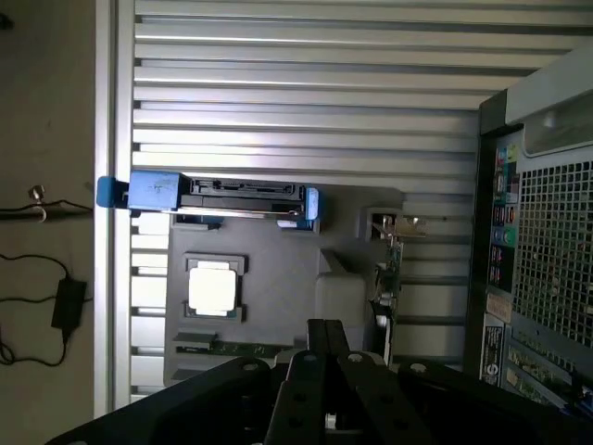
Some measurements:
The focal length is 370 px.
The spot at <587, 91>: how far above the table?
136 mm.
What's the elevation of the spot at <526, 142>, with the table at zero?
63 mm.
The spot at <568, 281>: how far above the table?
116 mm.
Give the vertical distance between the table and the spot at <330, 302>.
147 mm.
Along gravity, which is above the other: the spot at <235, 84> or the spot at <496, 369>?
The spot at <496, 369>.
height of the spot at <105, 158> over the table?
0 mm.
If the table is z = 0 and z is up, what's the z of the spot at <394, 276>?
83 mm.
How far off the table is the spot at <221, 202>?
158 mm.
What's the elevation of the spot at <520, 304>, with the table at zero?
71 mm.
